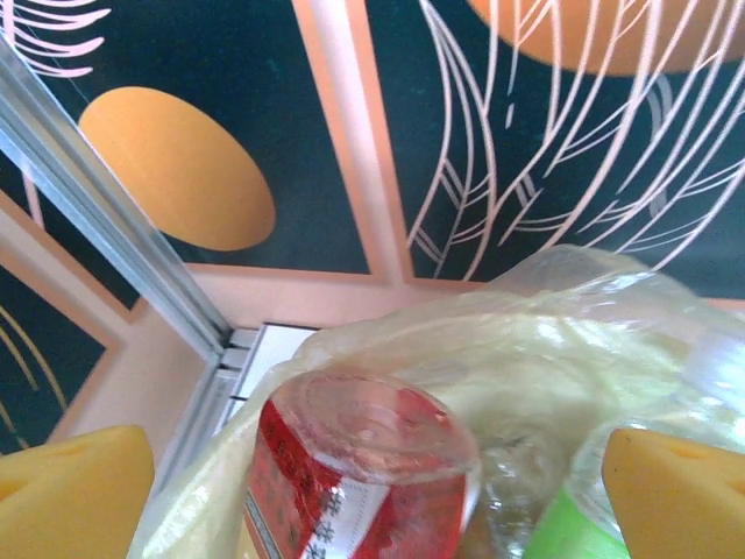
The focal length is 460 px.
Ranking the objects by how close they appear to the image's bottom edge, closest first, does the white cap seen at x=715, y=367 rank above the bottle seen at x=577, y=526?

no

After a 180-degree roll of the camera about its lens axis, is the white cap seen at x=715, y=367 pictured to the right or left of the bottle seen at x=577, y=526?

left

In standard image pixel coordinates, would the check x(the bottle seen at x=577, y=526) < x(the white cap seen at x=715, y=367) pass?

yes

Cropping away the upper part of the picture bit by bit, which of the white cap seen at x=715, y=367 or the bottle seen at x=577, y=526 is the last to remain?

the bottle

